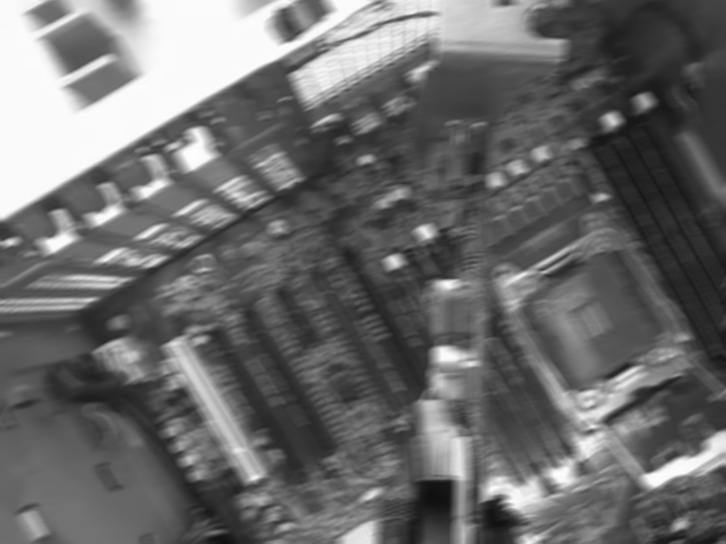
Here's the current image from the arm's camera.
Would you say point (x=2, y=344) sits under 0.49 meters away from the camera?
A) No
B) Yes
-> B) Yes
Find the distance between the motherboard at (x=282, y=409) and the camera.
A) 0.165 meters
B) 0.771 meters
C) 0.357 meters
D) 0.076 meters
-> C) 0.357 meters
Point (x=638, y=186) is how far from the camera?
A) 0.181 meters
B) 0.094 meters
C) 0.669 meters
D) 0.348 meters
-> D) 0.348 meters
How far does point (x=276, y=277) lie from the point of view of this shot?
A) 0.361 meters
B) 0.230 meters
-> A) 0.361 meters
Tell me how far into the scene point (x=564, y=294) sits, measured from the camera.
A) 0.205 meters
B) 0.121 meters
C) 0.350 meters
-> C) 0.350 meters
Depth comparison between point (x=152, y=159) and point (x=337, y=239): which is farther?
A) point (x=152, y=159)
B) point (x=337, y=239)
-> B) point (x=337, y=239)
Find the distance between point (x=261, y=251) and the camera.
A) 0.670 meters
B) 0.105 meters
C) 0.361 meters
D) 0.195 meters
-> C) 0.361 meters
